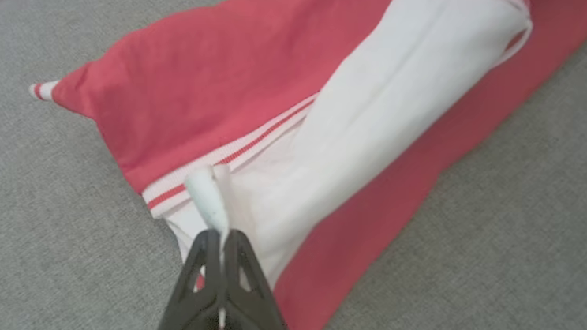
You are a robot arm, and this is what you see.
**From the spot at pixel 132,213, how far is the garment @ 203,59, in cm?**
About 7.7 cm.

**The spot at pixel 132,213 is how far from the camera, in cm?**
About 16.6 cm.

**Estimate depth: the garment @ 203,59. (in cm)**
About 17.6 cm.

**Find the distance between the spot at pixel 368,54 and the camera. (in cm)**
About 14.8 cm.

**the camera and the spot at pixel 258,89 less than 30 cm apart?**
Yes.

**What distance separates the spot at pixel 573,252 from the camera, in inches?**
About 6.9 in.

